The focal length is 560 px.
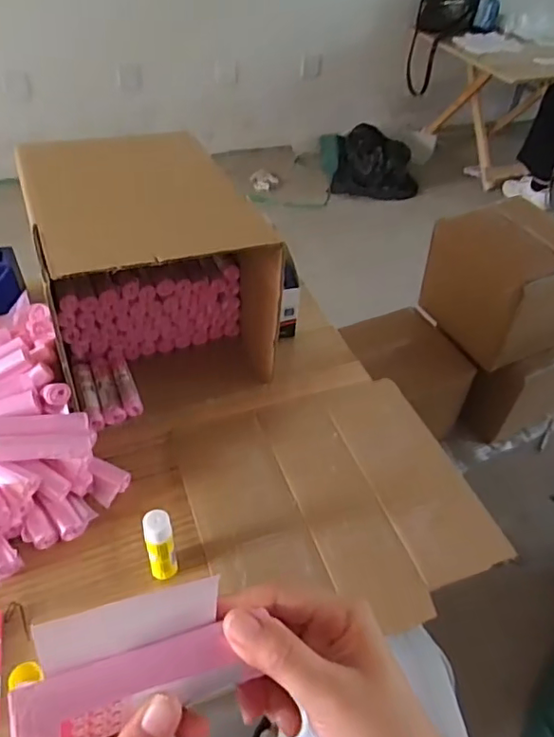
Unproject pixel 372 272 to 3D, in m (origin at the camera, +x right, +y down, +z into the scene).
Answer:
(0.263, -0.265, 1.542)

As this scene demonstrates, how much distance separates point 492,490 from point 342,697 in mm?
1221

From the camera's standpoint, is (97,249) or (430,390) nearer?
(97,249)

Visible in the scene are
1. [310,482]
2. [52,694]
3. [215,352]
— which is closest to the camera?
[52,694]

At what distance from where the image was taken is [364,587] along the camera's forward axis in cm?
64.9

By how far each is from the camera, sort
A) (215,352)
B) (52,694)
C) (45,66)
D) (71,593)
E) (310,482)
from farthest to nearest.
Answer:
(45,66) → (215,352) → (310,482) → (71,593) → (52,694)

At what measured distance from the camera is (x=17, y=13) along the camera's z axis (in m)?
2.15

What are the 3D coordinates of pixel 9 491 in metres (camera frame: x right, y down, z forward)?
(-0.312, 0.143, 0.653)

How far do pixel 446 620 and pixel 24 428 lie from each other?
91.8 cm

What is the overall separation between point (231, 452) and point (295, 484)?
102 mm

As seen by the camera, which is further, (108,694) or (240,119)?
(240,119)

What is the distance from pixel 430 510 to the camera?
73.6cm

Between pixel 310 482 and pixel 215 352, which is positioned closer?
pixel 310 482

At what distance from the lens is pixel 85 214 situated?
742mm

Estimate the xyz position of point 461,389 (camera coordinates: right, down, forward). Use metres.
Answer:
(0.453, 0.052, 1.374)

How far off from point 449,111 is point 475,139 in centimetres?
19.1

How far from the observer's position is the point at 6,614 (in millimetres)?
609

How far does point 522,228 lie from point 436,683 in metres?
0.96

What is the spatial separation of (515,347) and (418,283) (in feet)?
1.03

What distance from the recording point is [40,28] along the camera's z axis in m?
2.19

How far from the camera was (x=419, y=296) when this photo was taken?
145.6cm

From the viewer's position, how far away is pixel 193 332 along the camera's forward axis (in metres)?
0.92

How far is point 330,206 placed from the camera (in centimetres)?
231.8
